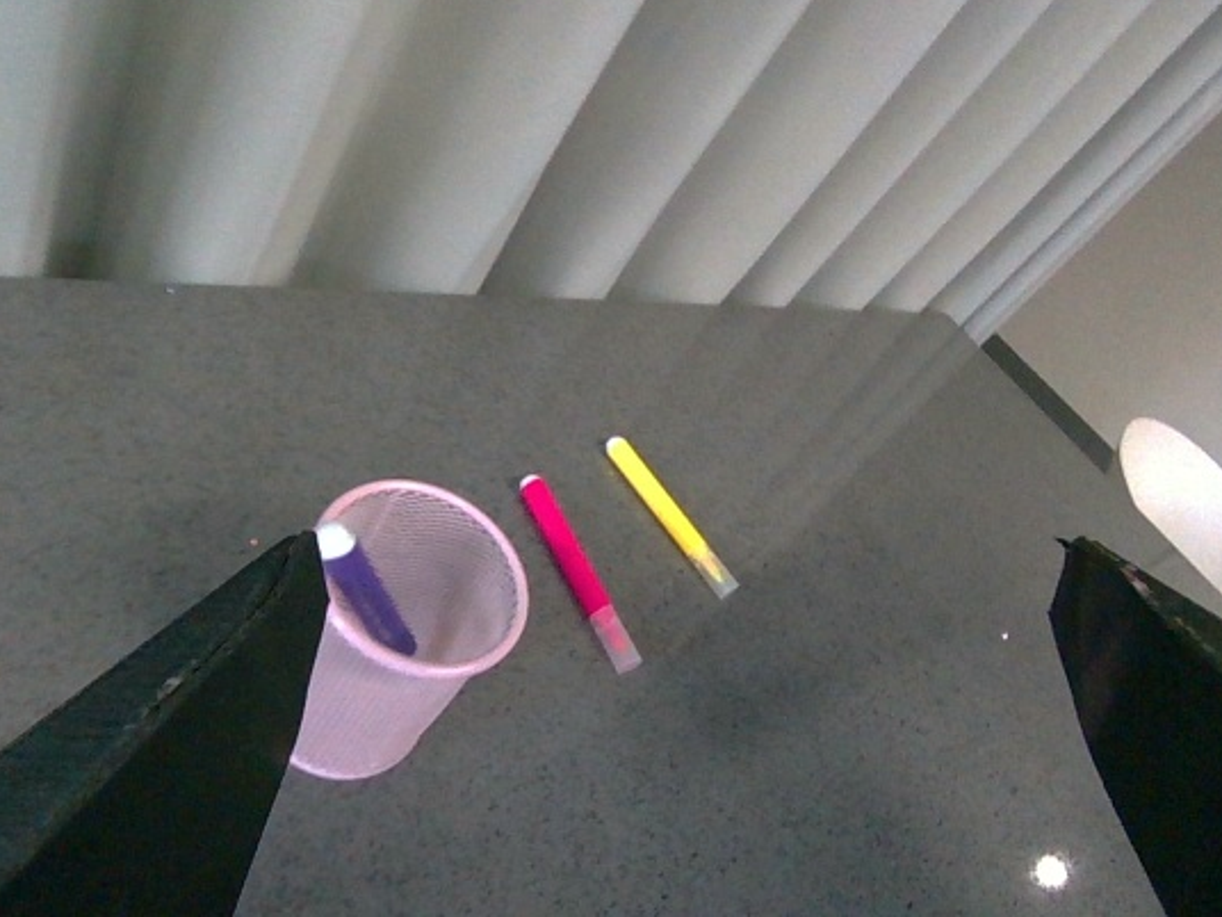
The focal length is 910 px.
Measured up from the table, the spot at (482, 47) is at 189 mm.
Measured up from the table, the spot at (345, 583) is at 101 mm.
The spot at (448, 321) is 0 mm above the table.
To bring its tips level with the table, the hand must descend 300 mm.
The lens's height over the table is 363 mm.
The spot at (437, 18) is 193 mm above the table.
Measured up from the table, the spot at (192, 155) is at 78 mm.
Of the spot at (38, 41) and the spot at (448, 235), the spot at (448, 235) is lower.
